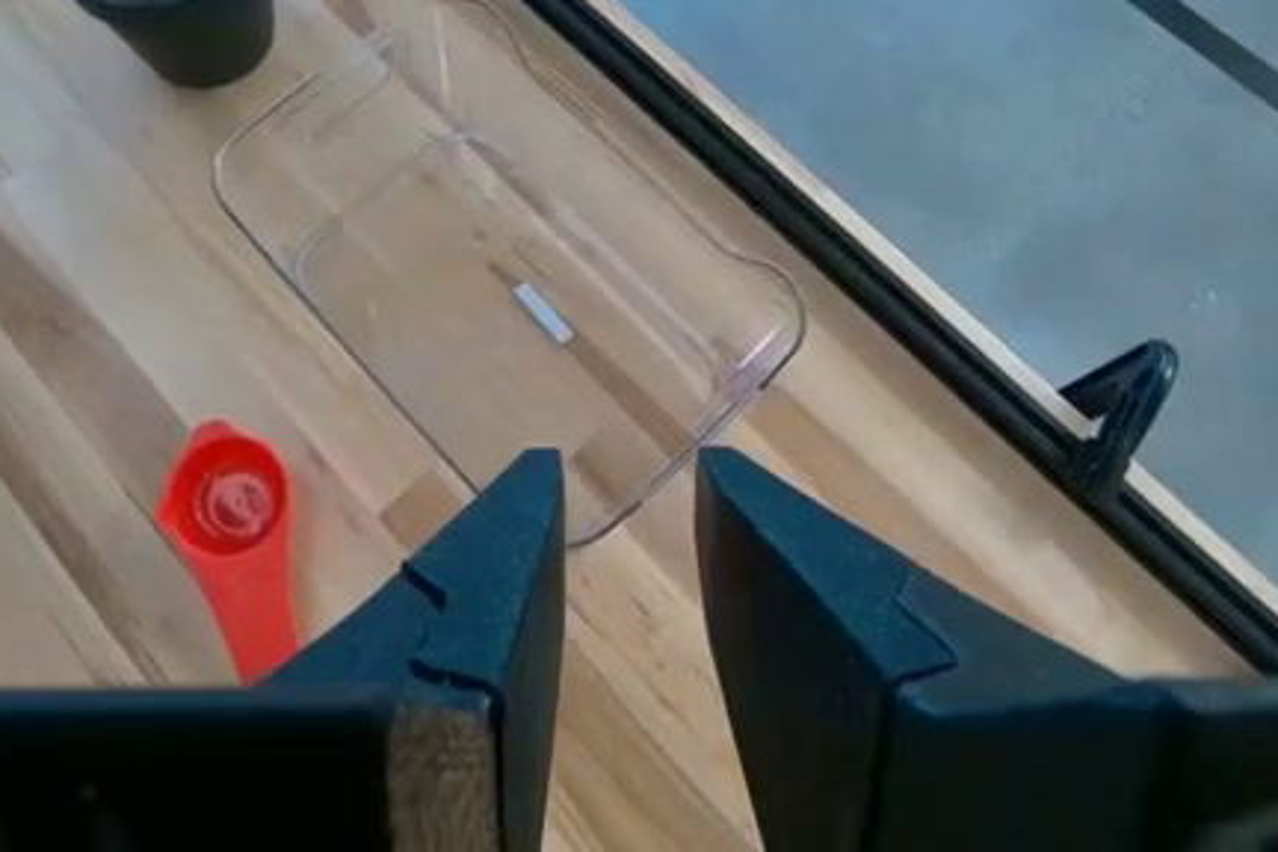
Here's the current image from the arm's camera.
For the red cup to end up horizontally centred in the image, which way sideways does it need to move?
right

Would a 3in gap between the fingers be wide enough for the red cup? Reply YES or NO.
YES

